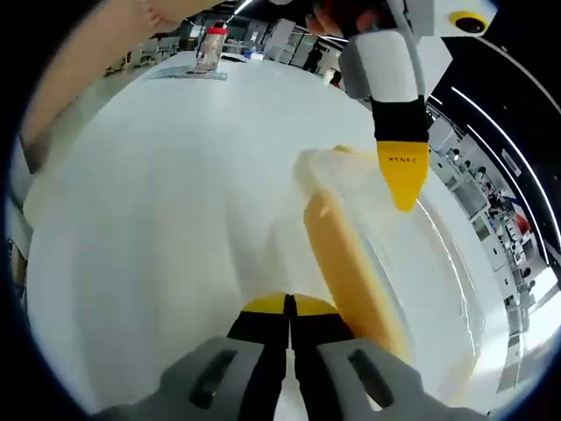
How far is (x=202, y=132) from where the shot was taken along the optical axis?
0.701 ft

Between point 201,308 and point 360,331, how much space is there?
0.318ft

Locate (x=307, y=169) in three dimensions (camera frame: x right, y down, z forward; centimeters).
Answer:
(2.3, -5.8, 23.9)

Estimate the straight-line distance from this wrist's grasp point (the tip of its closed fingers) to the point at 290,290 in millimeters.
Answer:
12

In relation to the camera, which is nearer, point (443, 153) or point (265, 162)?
point (265, 162)

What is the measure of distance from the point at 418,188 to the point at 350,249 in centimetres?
5.1

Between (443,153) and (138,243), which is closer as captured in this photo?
(138,243)

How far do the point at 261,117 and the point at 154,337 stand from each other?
34.0 centimetres

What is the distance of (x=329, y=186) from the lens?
0.759 feet

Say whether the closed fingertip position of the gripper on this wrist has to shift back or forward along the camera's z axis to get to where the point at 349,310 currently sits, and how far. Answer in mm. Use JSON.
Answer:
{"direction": "back", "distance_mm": 63}

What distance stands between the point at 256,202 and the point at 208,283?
3.47 inches

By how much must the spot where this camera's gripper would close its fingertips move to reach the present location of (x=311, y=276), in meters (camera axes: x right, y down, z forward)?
(0.006, -0.004, 0.017)

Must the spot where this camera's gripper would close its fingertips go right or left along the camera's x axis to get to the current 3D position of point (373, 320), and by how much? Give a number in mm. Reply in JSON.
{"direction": "right", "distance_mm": 21}

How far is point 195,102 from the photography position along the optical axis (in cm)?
26.9

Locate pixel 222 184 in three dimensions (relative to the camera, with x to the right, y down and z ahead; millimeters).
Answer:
(-66, -29, 172)

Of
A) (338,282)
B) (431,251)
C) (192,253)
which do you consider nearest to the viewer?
(338,282)

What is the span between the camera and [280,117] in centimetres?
32.4

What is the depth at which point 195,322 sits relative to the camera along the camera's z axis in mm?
92

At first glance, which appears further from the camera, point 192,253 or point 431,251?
point 431,251

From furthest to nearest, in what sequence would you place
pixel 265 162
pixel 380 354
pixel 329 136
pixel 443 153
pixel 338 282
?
pixel 443 153 > pixel 329 136 > pixel 265 162 > pixel 338 282 > pixel 380 354

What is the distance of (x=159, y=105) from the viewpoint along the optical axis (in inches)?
8.98

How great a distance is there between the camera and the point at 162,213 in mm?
129

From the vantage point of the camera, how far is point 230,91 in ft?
1.147

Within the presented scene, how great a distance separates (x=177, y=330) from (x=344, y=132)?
1.537 feet

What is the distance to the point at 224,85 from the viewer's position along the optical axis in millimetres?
375

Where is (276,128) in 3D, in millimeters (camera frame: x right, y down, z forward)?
(-23, -143, 288)

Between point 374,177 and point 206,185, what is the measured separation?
278 mm
